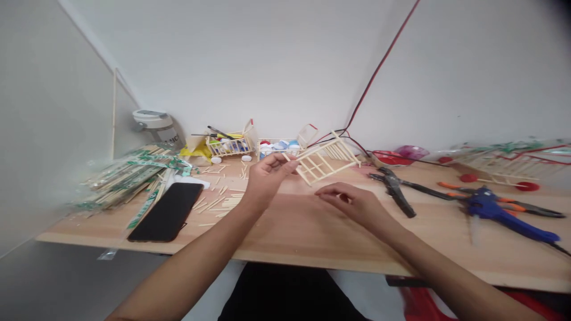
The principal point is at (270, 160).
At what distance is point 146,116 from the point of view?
373mm

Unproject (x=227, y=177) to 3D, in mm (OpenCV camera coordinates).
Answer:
(-123, 65, 403)

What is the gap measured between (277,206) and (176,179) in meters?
0.28

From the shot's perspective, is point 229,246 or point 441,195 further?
point 441,195

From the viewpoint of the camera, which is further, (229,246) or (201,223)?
(201,223)

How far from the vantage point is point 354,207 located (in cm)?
23.6

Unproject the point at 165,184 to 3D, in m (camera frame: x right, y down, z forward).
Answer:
(-0.267, 0.080, 0.359)

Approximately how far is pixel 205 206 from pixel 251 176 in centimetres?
17.8

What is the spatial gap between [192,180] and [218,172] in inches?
2.86

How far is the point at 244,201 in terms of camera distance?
22.0 centimetres

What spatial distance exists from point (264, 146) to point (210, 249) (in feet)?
1.02

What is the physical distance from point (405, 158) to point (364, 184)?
0.20 m

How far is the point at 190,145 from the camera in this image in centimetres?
41.6

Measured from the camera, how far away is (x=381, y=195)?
1.181ft

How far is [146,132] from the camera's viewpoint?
17.35 inches

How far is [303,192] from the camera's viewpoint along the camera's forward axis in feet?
1.13

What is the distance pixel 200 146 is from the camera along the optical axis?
0.46 m

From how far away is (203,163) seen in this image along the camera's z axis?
0.43 m

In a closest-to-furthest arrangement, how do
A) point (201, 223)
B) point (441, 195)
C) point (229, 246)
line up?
point (229, 246)
point (201, 223)
point (441, 195)

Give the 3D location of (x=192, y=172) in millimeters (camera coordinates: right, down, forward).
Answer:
(-230, 45, 415)

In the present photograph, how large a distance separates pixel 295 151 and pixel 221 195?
0.24m

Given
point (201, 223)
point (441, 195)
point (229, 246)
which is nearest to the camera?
point (229, 246)

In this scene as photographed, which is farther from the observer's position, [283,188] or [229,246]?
[283,188]
